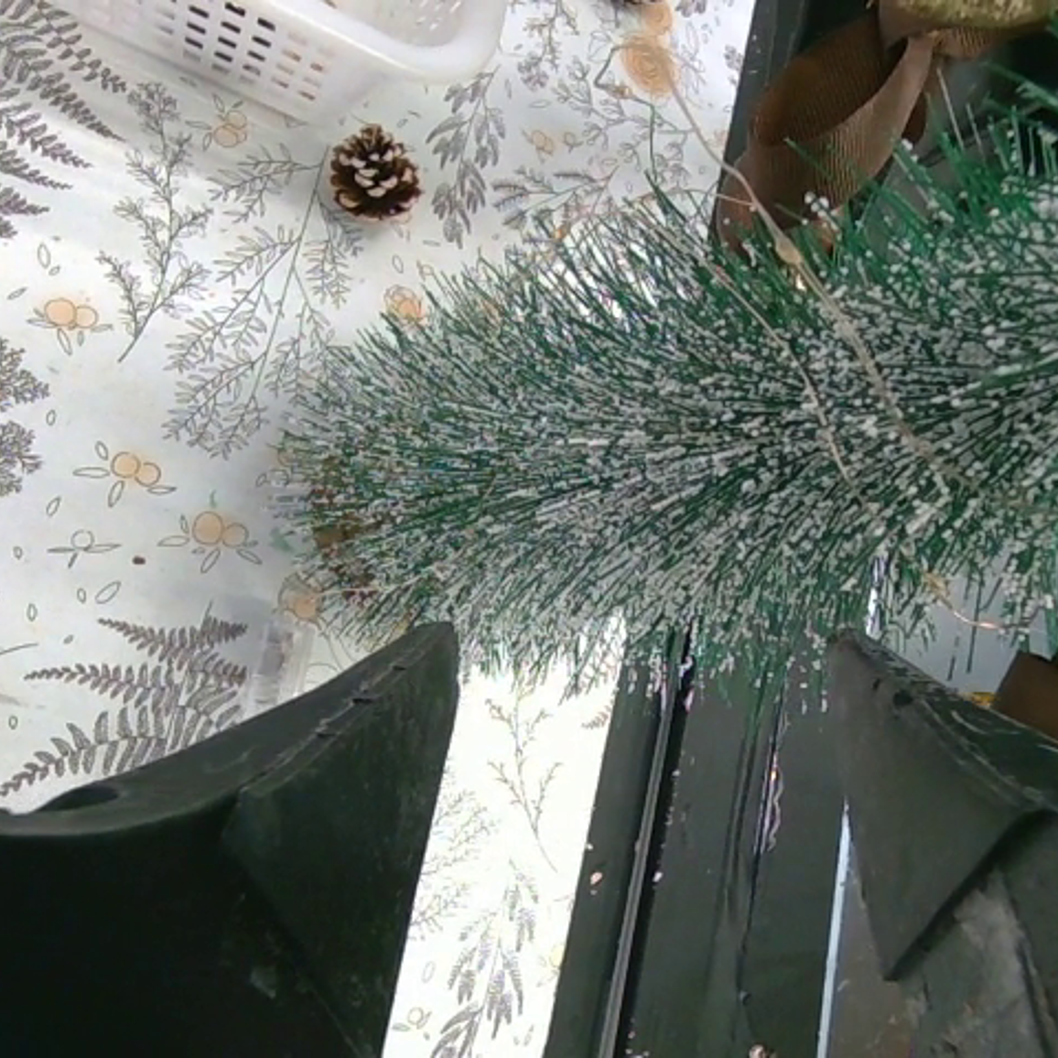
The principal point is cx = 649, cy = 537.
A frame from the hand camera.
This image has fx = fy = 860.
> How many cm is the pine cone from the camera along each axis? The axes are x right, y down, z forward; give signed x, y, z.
-11.8, -15.5, 36.6
